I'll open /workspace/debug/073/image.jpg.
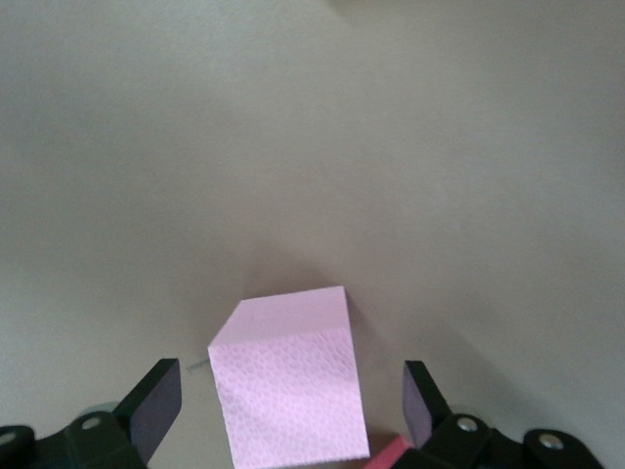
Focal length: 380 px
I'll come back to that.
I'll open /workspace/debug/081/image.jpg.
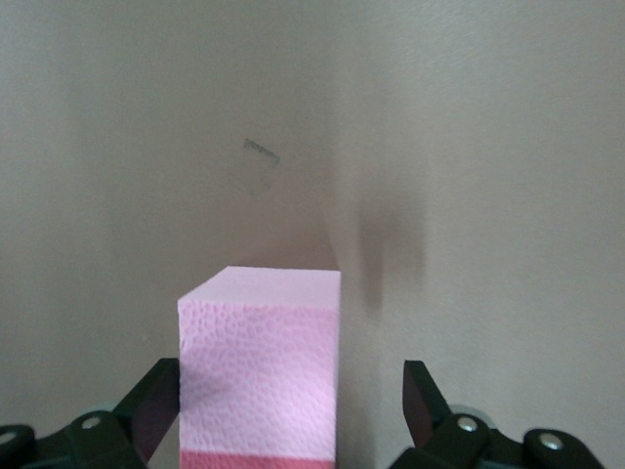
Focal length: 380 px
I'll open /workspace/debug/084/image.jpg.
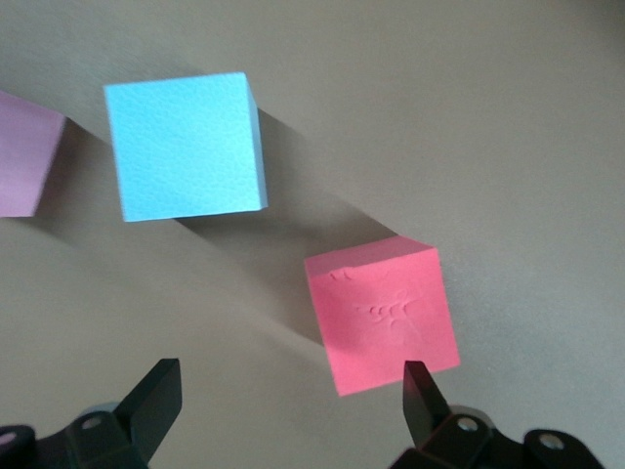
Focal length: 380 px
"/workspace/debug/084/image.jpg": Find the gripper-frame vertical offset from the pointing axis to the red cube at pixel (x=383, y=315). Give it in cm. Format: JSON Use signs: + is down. {"down_cm": -2.5}
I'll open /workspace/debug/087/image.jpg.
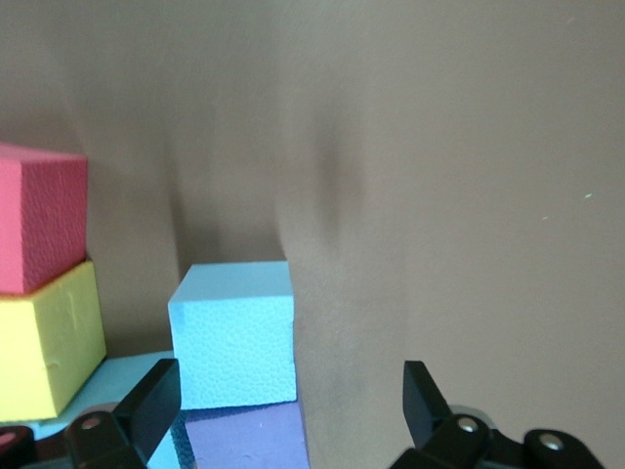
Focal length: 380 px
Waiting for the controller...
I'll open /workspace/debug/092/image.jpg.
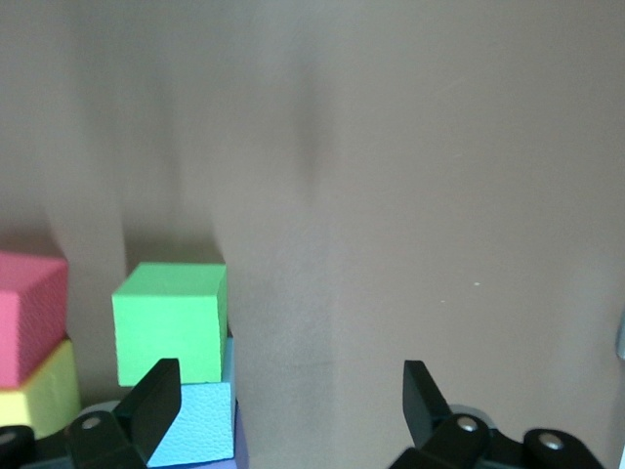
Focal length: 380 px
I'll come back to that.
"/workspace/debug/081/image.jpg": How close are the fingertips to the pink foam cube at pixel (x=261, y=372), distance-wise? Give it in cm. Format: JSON {"result_cm": 3.6}
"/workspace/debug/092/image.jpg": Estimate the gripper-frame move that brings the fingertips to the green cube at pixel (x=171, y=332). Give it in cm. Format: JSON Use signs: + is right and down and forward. {"right_cm": -7.5, "down_cm": -0.2, "forward_cm": 5.8}
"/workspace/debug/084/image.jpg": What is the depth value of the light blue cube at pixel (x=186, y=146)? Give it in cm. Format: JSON {"result_cm": 16.4}
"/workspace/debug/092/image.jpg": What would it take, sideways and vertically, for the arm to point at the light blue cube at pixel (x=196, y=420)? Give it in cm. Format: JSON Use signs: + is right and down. {"right_cm": -6.6, "down_cm": 5.9}
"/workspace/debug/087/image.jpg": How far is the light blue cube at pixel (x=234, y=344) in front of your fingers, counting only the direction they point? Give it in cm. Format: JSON {"result_cm": 1.3}
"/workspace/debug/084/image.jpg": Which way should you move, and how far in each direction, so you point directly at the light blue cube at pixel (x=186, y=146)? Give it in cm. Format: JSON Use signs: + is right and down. {"right_cm": -4.5, "down_cm": -10.2}
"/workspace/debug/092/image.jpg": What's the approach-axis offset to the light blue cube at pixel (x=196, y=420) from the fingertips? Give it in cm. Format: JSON {"result_cm": 6.9}
